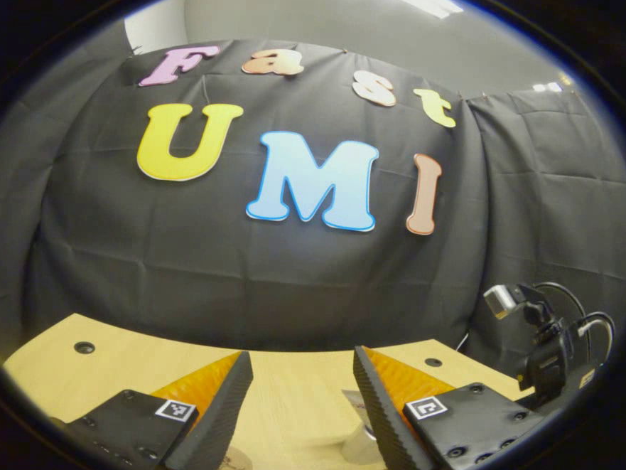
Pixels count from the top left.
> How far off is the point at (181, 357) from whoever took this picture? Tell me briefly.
In this image, the depth of the point at (181, 357) is roughly 16.0 in.
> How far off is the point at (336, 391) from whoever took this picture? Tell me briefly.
In this image, the depth of the point at (336, 391) is roughly 15.1 in.
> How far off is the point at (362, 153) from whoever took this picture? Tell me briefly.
In this image, the depth of the point at (362, 153) is roughly 30.3 in.
